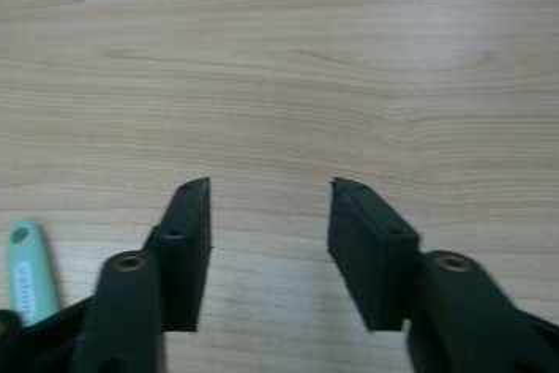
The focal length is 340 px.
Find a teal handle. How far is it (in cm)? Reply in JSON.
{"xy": [32, 291], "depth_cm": 13.5}
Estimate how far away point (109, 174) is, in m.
0.166
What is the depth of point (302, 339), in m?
0.122
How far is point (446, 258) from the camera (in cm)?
6.9
